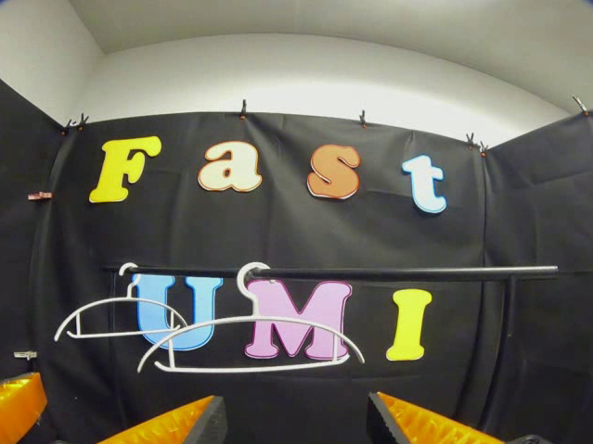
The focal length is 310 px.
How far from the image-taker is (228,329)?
838mm

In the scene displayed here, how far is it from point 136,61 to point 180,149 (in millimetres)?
1051

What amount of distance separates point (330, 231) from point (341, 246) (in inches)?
2.68

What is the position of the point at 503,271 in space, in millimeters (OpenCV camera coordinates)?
(228, 52, 265)

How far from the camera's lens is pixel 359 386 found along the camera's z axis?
2.665 ft

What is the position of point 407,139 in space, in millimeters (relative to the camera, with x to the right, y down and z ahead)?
(489, -431, 1219)

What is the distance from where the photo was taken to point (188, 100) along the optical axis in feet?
4.403

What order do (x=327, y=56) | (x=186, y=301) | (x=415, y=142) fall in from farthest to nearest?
(x=327, y=56) > (x=415, y=142) > (x=186, y=301)

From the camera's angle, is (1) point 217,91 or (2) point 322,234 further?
(1) point 217,91

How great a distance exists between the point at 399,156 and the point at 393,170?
0.095 metres

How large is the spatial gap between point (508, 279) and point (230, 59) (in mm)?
1816

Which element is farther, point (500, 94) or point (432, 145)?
point (500, 94)

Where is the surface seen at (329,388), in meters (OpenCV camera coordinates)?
(0.109, 0.595, 0.798)

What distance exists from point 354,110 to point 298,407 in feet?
4.533

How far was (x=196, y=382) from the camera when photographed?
0.786 metres

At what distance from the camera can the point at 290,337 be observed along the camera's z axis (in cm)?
84.0

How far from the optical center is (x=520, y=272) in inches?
9.99

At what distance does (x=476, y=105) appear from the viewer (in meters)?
1.646

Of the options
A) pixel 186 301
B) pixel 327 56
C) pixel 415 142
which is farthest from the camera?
pixel 327 56

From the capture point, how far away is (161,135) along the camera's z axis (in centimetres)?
102.4

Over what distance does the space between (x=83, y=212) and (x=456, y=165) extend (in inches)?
61.36

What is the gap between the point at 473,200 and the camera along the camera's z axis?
45.13 inches
